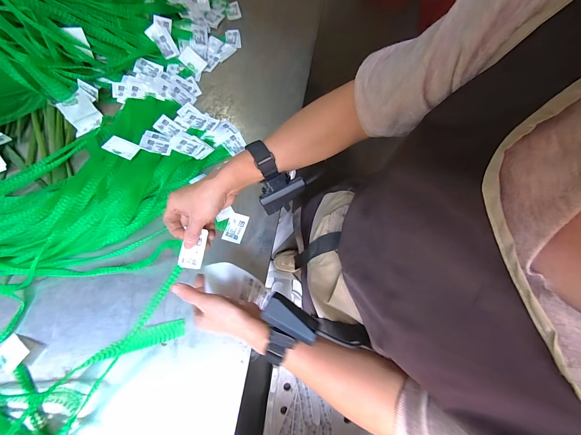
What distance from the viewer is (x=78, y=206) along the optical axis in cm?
48.6

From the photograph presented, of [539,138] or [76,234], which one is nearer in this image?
[539,138]

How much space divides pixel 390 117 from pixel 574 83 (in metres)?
0.16

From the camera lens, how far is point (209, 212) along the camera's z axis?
359mm

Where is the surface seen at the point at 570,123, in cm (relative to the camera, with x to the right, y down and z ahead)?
(15.2, -5.1, 14.4)

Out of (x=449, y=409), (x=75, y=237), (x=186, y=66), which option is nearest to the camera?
(x=449, y=409)

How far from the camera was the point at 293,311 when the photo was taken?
12.51 inches

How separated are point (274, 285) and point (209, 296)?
0.92 m

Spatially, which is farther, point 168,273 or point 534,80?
point 168,273

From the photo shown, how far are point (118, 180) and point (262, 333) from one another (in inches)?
16.05

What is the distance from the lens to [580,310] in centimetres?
13.7

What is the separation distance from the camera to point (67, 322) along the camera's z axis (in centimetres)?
46.4

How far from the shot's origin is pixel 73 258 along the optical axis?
1.624ft

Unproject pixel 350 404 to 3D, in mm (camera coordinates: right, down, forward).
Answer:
(69, 212, 300)

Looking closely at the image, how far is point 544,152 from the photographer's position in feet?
0.49

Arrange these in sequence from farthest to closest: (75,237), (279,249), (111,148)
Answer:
(279,249) → (111,148) → (75,237)

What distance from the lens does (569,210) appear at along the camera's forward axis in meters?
0.14

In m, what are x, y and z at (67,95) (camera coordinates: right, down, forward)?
(-0.462, -0.251, 0.546)

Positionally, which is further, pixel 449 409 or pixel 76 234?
pixel 76 234

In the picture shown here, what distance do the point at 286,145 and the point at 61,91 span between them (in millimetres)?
522

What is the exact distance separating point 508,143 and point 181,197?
34.7 cm

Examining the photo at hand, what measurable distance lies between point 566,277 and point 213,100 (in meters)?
0.68

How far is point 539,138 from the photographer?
15.3 cm
